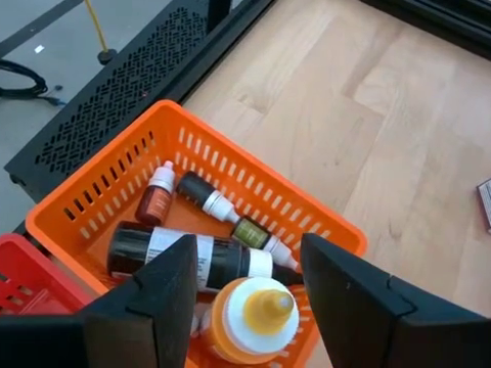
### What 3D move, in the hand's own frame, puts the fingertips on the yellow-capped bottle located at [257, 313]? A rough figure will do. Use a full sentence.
The end effector reaches the yellow-capped bottle located at [257, 313] with its fingertips after moving 0 in to the right, 1 in down and 0 in back.

